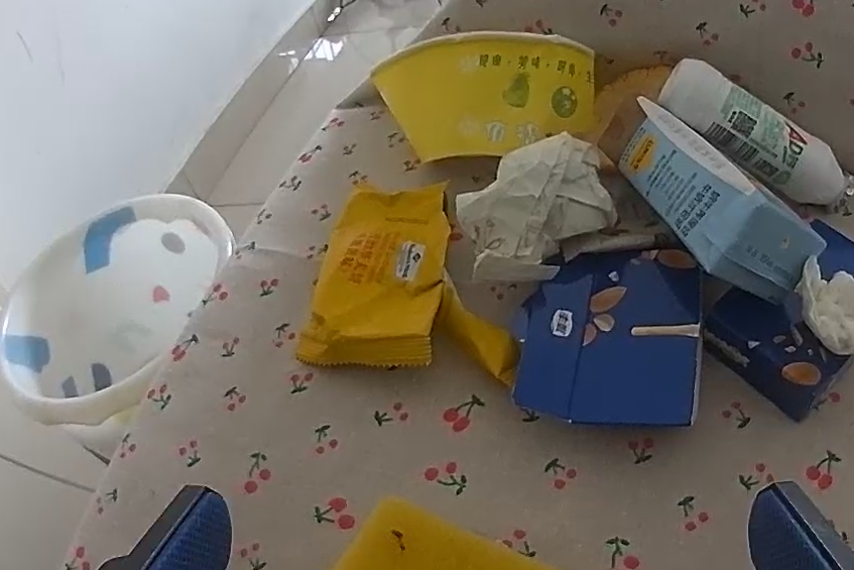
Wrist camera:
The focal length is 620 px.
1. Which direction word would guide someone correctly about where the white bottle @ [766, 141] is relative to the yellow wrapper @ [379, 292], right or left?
Right
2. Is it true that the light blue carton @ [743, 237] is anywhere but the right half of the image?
No
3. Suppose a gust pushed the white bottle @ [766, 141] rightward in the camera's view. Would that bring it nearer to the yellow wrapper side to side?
No
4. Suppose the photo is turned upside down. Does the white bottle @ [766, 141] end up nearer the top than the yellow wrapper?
No
